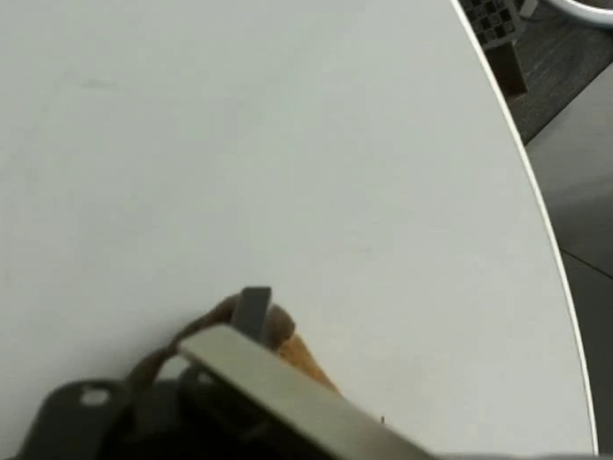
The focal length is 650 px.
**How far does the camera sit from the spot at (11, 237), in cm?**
About 16.7 cm

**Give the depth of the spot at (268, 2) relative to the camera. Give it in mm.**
About 161 mm

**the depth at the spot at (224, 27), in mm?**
About 161 mm

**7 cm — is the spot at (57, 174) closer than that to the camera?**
No

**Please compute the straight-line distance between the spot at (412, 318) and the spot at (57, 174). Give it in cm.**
About 10.6 cm

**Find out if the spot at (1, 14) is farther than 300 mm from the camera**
No

